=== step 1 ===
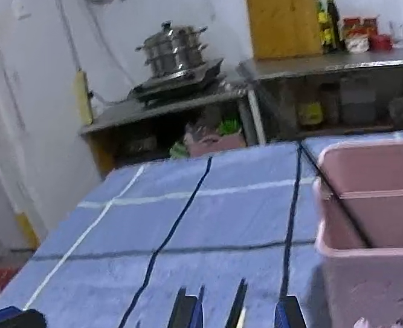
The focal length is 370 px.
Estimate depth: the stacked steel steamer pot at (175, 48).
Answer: ~1.46 metres
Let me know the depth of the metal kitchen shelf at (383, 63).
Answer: ~1.12 metres
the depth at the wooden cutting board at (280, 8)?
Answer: ~1.51 metres
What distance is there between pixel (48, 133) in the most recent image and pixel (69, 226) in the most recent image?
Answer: ~0.90 metres
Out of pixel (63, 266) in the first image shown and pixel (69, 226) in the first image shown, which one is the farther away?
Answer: pixel (69, 226) in the first image shown
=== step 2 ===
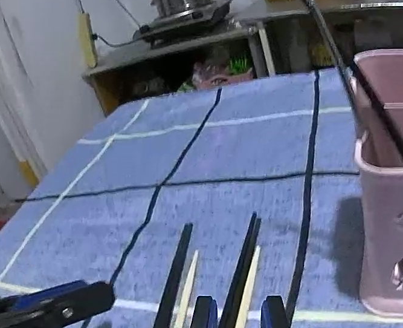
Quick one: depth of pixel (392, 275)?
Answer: ~0.19 metres
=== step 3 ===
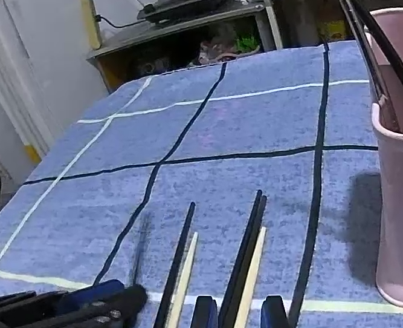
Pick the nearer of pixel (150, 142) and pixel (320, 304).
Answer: pixel (320, 304)
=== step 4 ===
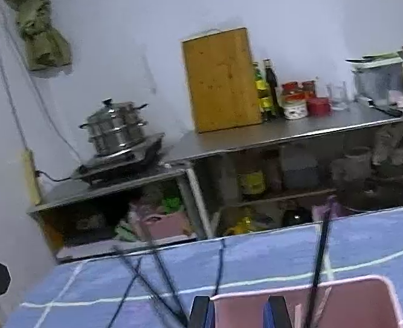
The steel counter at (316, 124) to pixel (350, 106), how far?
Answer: ~0.30 metres
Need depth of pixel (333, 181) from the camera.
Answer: ~1.55 metres
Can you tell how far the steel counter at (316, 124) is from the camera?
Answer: ~1.32 metres
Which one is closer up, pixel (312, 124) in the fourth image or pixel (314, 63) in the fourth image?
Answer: pixel (312, 124) in the fourth image
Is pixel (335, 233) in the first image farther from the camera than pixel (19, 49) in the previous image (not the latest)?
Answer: no
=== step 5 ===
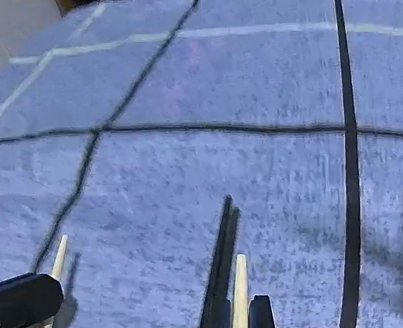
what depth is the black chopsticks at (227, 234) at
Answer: ~0.17 metres
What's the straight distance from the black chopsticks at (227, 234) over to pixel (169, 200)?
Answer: ~0.04 metres
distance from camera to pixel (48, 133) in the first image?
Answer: ~1.38 metres
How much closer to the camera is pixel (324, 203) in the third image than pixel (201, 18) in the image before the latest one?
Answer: 1.36 metres
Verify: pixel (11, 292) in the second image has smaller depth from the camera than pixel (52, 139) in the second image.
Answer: yes
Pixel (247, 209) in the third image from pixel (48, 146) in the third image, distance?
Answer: ~1.25 metres
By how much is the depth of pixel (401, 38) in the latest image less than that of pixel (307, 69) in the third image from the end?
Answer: 0.21 metres
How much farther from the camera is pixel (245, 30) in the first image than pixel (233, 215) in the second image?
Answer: 1.32 metres
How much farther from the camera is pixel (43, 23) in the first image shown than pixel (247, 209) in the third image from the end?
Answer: 1.09 metres
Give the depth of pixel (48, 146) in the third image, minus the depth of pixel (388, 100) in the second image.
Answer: 1.14 metres
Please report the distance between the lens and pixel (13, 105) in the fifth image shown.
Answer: ~0.34 metres
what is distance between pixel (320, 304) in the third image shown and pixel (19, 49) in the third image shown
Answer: ~1.32 metres
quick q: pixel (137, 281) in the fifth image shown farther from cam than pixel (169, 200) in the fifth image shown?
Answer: no
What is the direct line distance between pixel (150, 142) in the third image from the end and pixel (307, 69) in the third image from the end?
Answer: ~0.23 metres
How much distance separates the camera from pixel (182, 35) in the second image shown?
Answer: ~1.33 metres
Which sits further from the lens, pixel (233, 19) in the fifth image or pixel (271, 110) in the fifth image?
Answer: pixel (233, 19) in the fifth image
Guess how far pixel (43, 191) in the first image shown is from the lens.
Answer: ~1.37 metres
